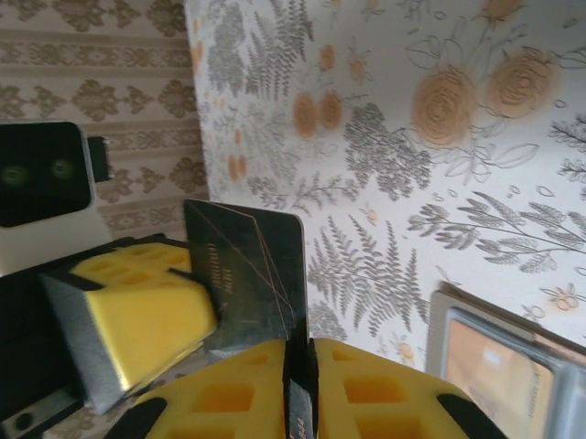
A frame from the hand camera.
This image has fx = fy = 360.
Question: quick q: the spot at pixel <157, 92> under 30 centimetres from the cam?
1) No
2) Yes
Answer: 1

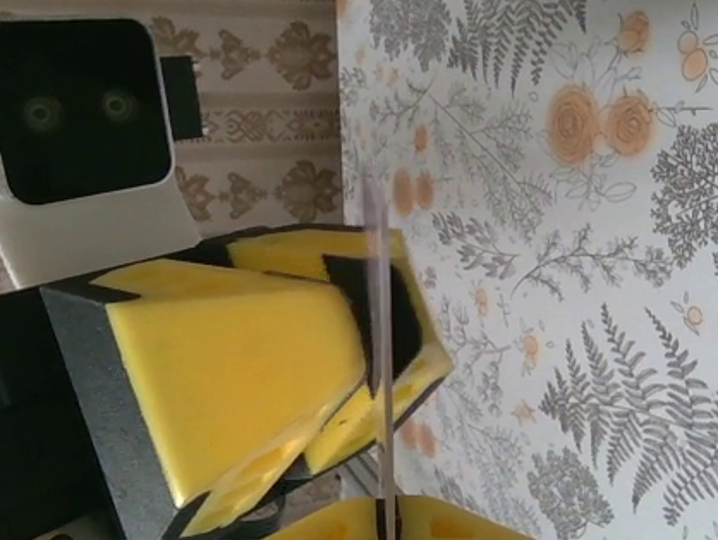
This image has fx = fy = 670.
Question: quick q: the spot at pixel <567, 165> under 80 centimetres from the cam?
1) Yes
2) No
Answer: 1

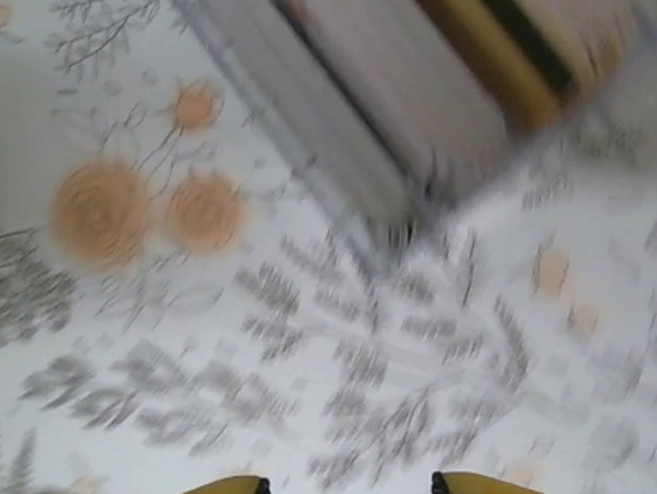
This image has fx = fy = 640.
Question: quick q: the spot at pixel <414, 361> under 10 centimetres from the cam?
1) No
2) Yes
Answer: 1

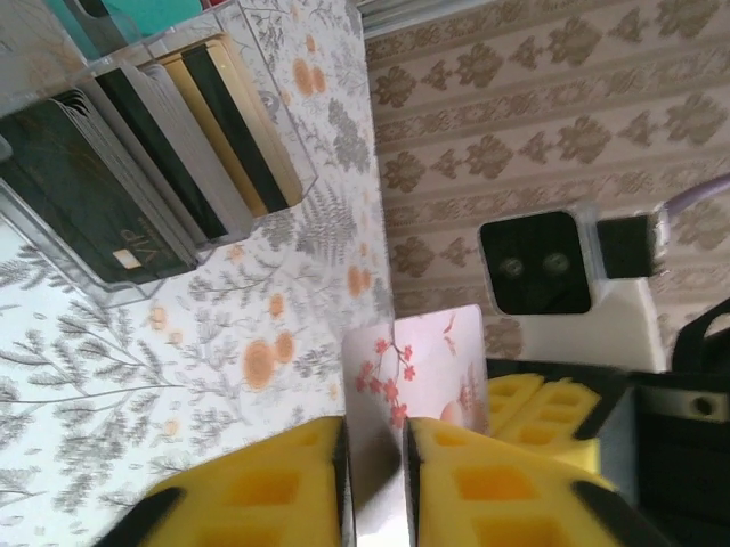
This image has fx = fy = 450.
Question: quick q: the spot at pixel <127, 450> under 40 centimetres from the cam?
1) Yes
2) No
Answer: 1

